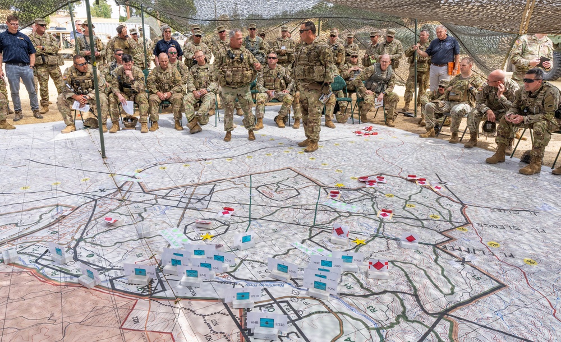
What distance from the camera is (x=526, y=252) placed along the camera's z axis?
2.83m

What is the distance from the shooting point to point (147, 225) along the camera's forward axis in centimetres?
301

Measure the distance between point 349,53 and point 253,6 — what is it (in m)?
2.28

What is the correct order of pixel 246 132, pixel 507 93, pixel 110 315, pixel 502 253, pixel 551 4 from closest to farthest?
pixel 110 315, pixel 502 253, pixel 551 4, pixel 507 93, pixel 246 132

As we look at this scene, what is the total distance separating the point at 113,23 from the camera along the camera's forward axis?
84.1ft

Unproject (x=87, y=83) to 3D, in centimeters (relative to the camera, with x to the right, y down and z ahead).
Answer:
(-296, -134, 612)

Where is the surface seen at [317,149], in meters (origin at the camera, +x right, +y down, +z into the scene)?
(0.51, -0.29, 5.41)

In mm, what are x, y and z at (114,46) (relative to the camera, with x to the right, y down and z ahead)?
(-3162, -2371, 7613)

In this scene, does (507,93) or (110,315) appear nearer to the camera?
(110,315)

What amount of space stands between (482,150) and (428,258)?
343 centimetres

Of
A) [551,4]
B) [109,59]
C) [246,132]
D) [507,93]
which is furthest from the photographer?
[109,59]

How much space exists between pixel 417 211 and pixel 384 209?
29 centimetres

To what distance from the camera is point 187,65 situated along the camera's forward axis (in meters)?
7.77

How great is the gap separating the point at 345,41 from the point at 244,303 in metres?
8.04

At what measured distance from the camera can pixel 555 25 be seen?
4.30 m

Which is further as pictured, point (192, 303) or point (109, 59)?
point (109, 59)

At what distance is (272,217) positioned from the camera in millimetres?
3324

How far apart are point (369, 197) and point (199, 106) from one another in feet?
12.8

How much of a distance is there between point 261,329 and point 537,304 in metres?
1.58

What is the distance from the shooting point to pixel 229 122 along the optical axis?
573cm

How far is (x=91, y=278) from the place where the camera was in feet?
7.73

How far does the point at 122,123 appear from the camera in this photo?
265 inches
